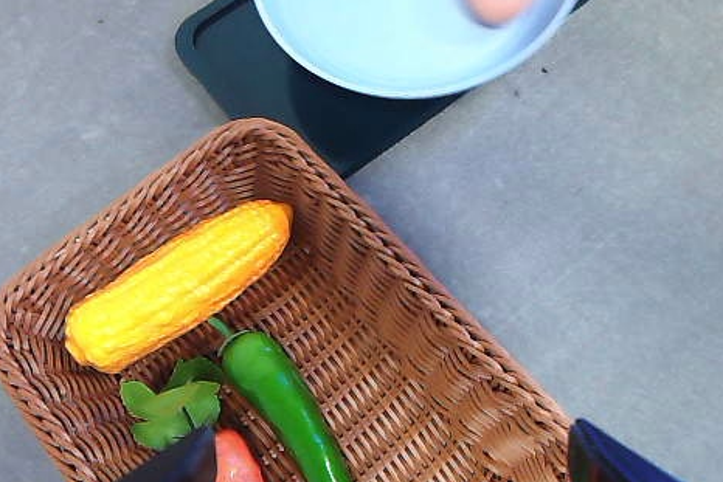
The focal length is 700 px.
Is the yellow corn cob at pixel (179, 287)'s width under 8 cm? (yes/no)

yes

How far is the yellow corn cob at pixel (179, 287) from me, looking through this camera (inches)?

14.7 in

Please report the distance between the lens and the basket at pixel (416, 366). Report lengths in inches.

15.1 in

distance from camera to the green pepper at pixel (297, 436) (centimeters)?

35.6 cm

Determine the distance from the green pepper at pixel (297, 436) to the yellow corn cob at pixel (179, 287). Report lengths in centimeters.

10.0 cm

